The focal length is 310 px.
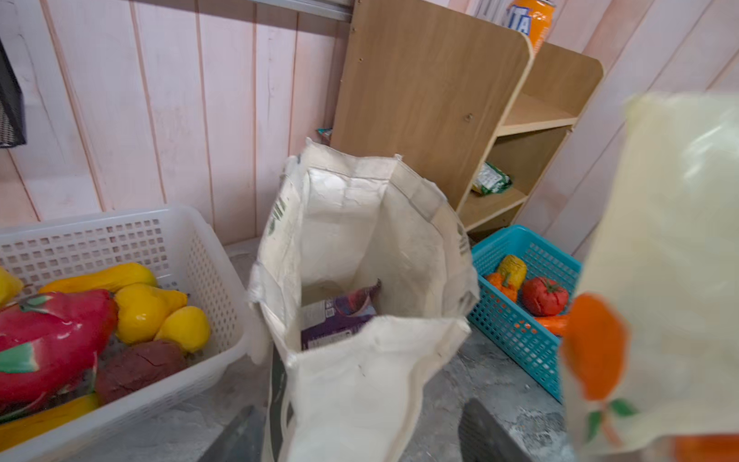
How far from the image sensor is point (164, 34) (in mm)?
372

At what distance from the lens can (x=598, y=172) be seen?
2.006 feet

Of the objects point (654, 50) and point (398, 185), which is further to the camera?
point (654, 50)

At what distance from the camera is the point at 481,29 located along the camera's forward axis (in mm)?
329

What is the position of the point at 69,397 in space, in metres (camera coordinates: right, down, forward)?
(-0.318, 0.164, 0.308)

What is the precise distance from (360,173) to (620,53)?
523mm

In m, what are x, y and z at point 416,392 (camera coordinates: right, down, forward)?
(0.035, 0.116, 0.232)

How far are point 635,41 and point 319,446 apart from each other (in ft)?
2.414

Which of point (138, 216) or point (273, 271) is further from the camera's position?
point (138, 216)

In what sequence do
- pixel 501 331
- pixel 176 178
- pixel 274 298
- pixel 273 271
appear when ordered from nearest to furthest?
pixel 274 298
pixel 273 271
pixel 176 178
pixel 501 331

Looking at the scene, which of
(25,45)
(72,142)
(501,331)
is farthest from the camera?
(501,331)

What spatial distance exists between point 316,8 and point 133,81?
0.250 m

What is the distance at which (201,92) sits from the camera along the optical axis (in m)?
0.429

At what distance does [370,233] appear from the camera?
1.502 feet

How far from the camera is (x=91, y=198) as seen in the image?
403mm

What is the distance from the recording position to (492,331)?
535mm

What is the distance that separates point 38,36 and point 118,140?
11.4 cm

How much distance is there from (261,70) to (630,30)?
0.614 meters

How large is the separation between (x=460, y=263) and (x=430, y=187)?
0.113 meters

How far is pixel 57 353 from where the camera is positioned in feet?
0.913

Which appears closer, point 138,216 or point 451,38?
point 451,38

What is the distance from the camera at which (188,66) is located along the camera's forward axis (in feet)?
1.326

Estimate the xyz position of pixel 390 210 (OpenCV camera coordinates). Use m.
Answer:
(0.027, -0.024, 0.412)
